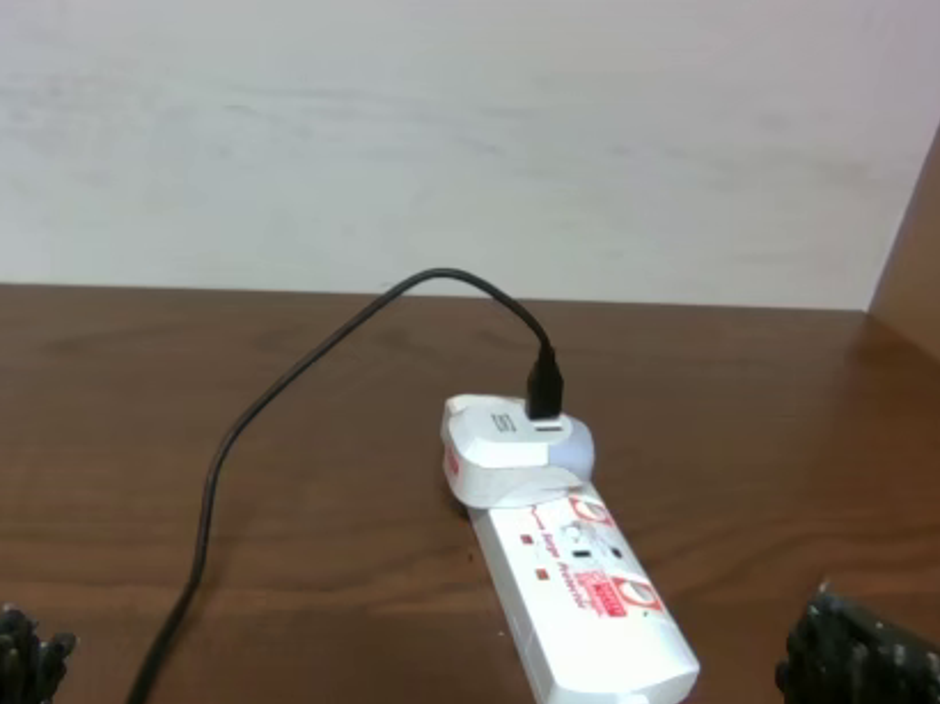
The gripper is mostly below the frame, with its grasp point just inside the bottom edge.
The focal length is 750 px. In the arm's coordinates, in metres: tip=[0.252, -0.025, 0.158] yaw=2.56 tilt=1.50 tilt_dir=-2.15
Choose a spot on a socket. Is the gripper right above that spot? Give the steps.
Socket: at (588, 597)
Going straight down, the gripper lands: below the picture
Offset right in the picture ≈ 0.085 m
Offset up in the picture ≈ 0.159 m
Picture right, in the arm's axes = (cos(yaw), sin(yaw)) = (cos(2.56), sin(2.56)) = (-0.836, 0.549)
Picture up, in the arm's axes = (-sin(yaw), cos(yaw)) = (-0.549, -0.836)
Move = offset right · picture right + offset up · picture up = 0.085 · (-0.836, 0.549) + 0.159 · (-0.549, -0.836) = (-0.158, -0.086) m
New position = tip + move = (0.252, -0.025) + (-0.158, -0.086) = (0.094, -0.111) m
Length of the move = √((-0.158)² + (-0.086)²) = 0.180 m
Lined up (within 0.02 m)? 0.180 ≥ 0.02, so no
